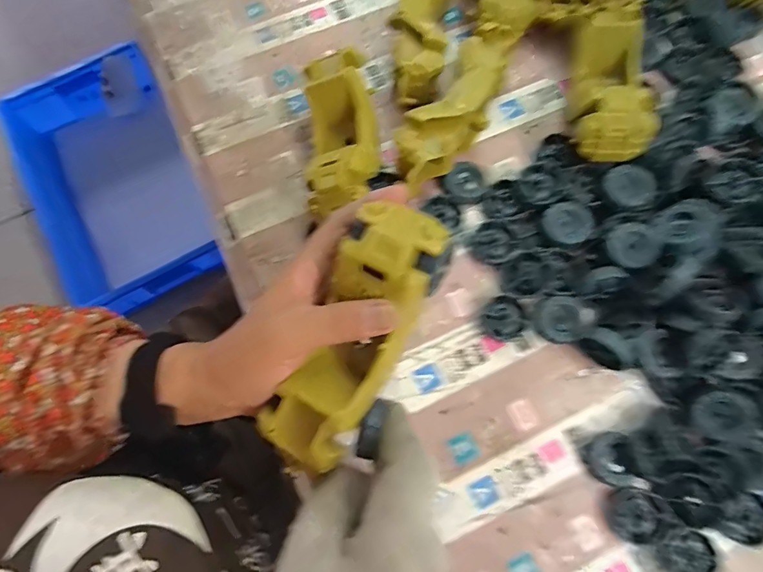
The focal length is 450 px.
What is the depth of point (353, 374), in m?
0.248
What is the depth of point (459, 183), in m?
0.402
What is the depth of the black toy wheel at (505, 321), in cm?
37.3
